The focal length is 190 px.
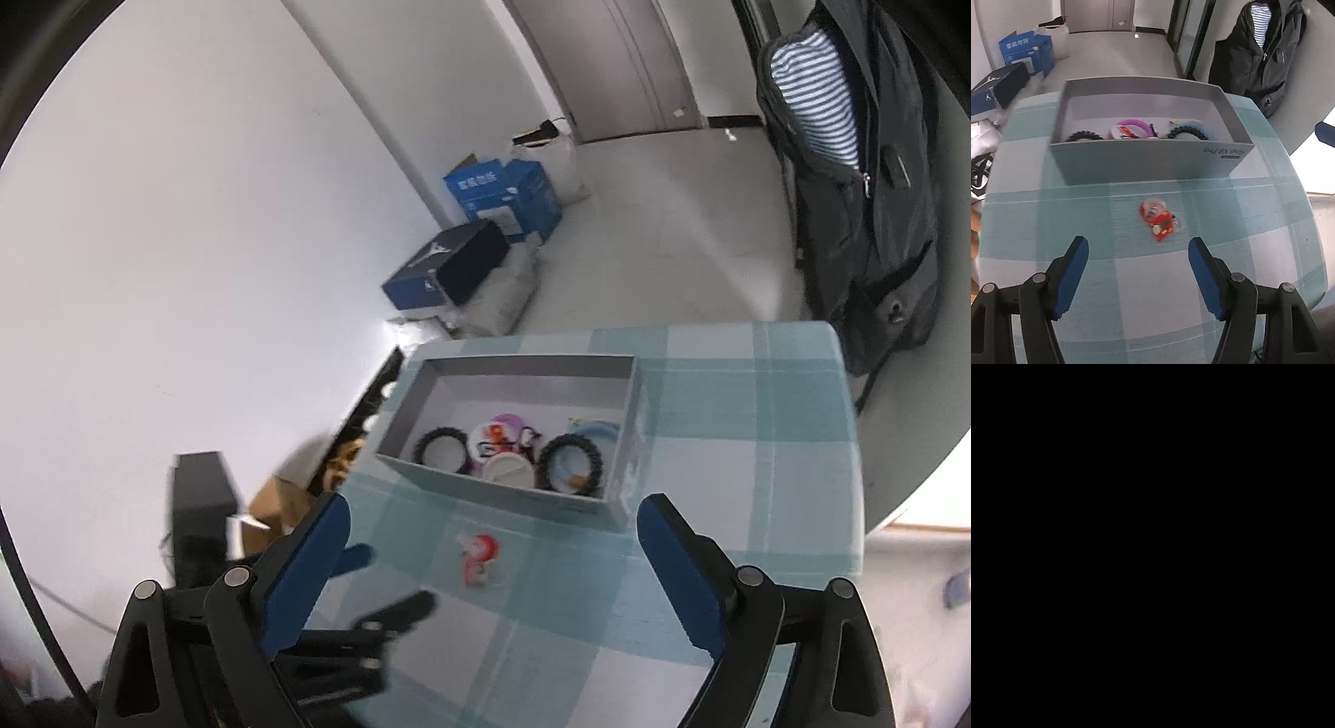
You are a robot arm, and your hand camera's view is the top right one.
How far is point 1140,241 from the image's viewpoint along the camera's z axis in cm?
16.0

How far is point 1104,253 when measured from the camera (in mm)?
149

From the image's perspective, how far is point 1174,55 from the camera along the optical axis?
1.31 meters

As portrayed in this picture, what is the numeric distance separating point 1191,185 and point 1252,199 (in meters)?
0.08

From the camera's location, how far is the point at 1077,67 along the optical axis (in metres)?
1.07

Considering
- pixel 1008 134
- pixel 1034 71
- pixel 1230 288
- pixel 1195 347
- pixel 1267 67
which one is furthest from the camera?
pixel 1034 71

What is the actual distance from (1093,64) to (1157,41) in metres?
0.88

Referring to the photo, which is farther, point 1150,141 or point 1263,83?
point 1263,83

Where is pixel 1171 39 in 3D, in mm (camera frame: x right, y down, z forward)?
(229, -1488, 1528)

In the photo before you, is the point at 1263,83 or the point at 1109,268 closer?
the point at 1109,268

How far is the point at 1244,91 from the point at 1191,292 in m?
0.48

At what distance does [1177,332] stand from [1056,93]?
0.34m

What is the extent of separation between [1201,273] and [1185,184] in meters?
0.12

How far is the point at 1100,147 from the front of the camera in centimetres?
13.2

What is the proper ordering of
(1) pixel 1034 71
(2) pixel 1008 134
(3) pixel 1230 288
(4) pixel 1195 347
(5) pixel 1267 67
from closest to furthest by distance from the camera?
1. (3) pixel 1230 288
2. (4) pixel 1195 347
3. (2) pixel 1008 134
4. (5) pixel 1267 67
5. (1) pixel 1034 71

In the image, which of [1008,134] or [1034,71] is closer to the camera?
[1008,134]

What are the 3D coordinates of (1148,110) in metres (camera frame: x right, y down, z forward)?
(-0.005, -0.090, 0.223)

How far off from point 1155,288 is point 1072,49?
1.85m

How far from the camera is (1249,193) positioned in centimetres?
20.8

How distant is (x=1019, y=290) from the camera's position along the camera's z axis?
0.06 meters

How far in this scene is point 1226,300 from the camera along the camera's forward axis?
6.1cm

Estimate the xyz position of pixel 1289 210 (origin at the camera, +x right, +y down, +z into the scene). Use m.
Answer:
(0.191, 0.036, 0.207)

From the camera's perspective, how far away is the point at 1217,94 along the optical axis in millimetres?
205
